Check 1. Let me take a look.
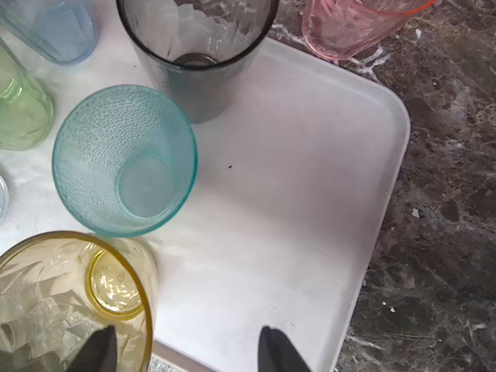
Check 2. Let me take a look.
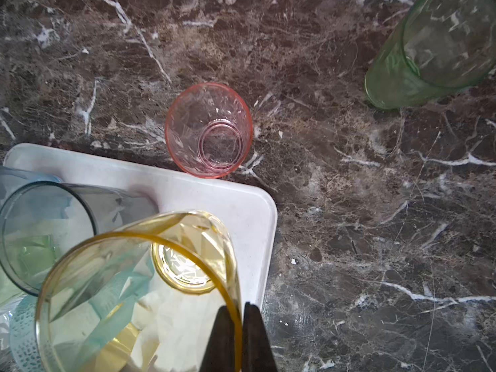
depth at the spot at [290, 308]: 30 centimeters
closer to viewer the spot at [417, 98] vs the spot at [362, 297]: The spot at [417, 98]
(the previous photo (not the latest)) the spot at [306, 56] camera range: 30 centimeters
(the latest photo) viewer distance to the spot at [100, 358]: 10 centimeters
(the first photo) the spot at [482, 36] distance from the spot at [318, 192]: 21 centimeters
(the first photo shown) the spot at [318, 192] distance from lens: 31 centimeters
